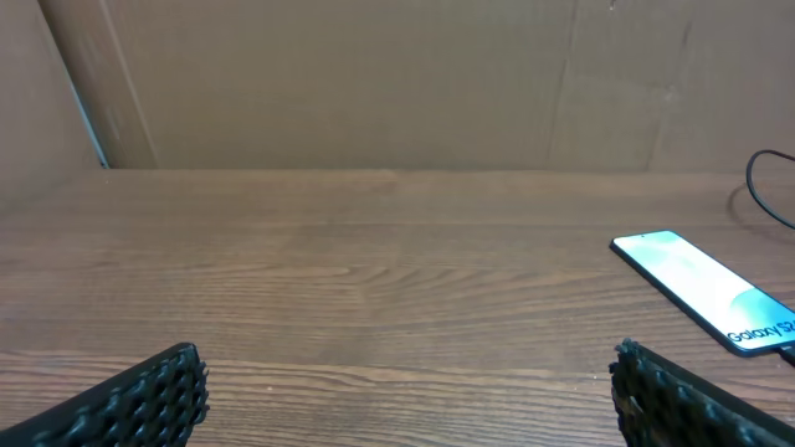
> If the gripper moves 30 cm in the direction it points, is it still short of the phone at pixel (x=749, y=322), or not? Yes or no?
no
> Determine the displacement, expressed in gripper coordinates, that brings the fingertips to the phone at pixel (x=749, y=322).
right: 28 cm, then down: 14 cm, then forward: 18 cm
